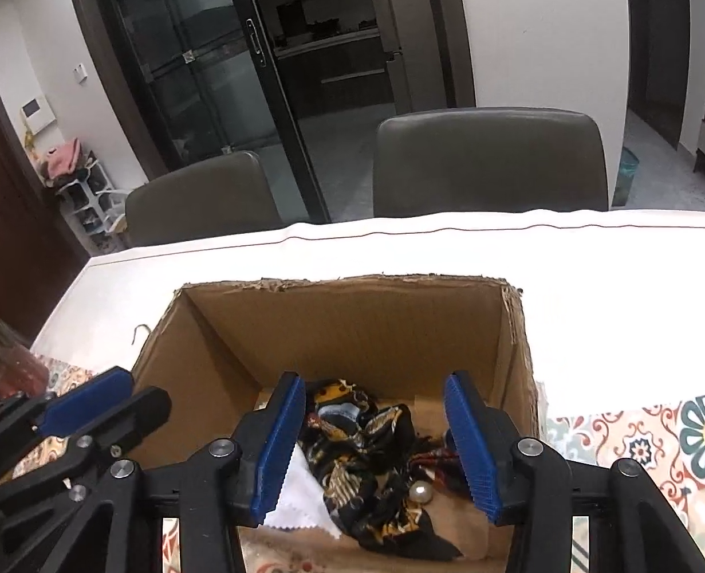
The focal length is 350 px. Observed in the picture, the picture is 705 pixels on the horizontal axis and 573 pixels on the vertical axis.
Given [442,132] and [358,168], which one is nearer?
[442,132]

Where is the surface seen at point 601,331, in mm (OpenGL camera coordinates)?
(250, -46, -290)

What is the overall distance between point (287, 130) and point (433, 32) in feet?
2.364

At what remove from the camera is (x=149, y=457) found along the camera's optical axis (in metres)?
0.197

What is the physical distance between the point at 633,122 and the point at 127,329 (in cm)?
344.8

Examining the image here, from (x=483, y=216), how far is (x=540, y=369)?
0.242 metres

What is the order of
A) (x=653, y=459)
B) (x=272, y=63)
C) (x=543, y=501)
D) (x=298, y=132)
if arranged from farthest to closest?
1. (x=298, y=132)
2. (x=272, y=63)
3. (x=653, y=459)
4. (x=543, y=501)

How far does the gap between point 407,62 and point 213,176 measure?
1040 millimetres

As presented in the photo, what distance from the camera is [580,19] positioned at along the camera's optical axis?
71.4 centimetres

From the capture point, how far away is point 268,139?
1.478 m

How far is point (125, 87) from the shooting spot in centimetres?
125.4

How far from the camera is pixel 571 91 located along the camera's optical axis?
0.919 metres

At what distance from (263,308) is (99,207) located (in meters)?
1.884

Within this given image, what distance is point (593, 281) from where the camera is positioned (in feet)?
1.093

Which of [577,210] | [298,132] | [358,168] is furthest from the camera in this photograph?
[358,168]

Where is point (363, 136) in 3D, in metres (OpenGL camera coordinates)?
(0.075, 1.190, -2.632)

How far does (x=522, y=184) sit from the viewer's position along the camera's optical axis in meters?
0.471

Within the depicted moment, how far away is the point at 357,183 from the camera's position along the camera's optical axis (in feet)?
6.938

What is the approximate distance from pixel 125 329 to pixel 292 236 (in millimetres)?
319

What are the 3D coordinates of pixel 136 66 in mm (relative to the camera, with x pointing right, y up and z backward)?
(-1045, 1034, -1201)

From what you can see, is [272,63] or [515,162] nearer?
[515,162]

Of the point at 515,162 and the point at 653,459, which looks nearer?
the point at 653,459

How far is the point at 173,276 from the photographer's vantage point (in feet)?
1.818
